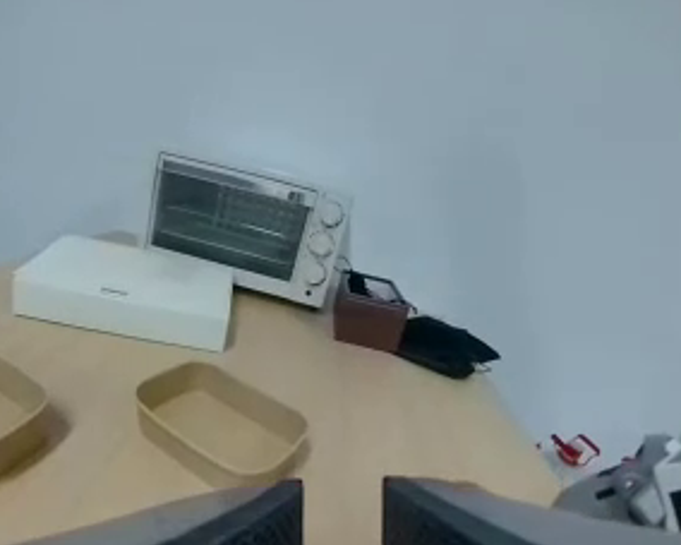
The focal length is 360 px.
From where the picture was taken, the spot at (209, 524) is about 7 centimeters away.
Along the camera's viewing axis, the spot at (562, 342) is 108 centimeters out.
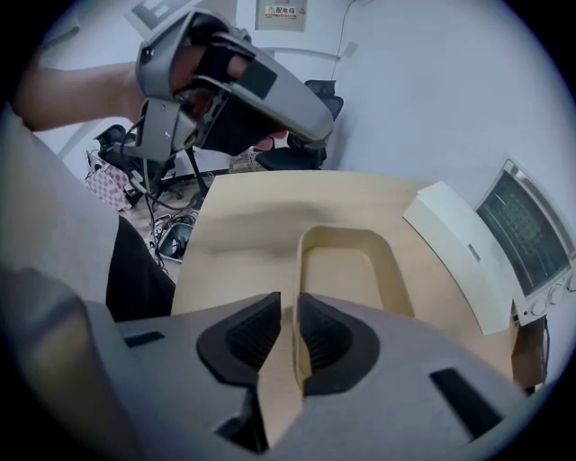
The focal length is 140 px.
From where the picture was taken, the spot at (368, 160) is about 105 centimeters away.
Along the camera's viewing axis, the spot at (197, 240) is 19 centimeters out.
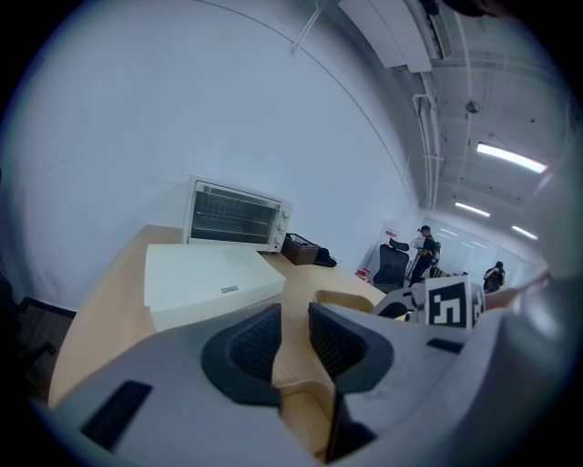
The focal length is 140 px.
From where the picture was taken, the spot at (379, 172) is about 148 centimeters away.
Along the camera's viewing axis, the spot at (321, 170) is 96 centimeters out.
